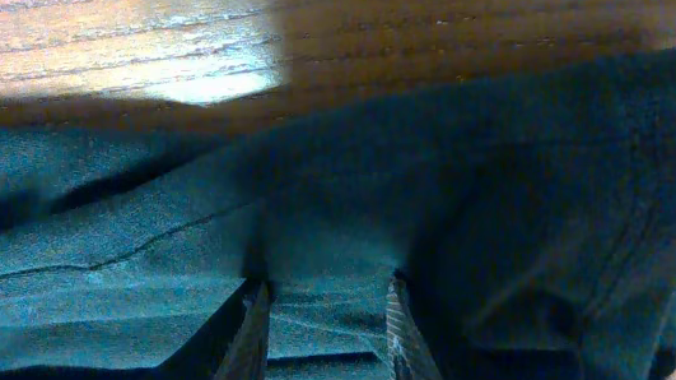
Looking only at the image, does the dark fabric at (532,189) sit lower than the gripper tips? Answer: no
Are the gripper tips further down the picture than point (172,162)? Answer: yes
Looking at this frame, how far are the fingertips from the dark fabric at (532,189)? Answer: 5.1 centimeters
